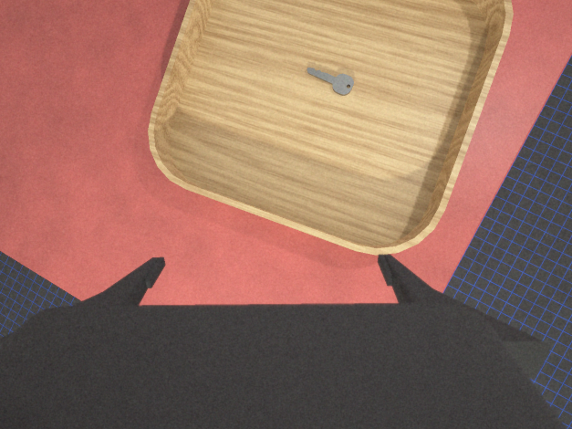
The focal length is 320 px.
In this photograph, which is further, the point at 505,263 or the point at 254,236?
the point at 505,263

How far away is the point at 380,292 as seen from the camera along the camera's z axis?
0.311 metres

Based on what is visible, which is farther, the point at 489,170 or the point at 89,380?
the point at 489,170

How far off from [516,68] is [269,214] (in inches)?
10.68

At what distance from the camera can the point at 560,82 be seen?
85.7 centimetres

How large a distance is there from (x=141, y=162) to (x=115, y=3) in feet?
0.605

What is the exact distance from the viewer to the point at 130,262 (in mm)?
345

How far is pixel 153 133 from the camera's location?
30.8 cm

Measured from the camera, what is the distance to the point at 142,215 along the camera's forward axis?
345 millimetres

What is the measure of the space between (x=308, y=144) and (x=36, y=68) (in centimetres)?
33.1

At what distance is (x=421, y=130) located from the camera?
0.307 meters

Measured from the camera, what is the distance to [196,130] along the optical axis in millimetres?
336

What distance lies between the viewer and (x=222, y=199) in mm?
297

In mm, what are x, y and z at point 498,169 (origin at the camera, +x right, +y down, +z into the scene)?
(201, -43, 300)

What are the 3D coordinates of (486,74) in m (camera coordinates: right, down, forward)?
(0.172, -0.120, 0.272)

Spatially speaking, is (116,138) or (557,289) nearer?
(116,138)

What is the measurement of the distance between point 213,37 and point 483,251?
0.870m
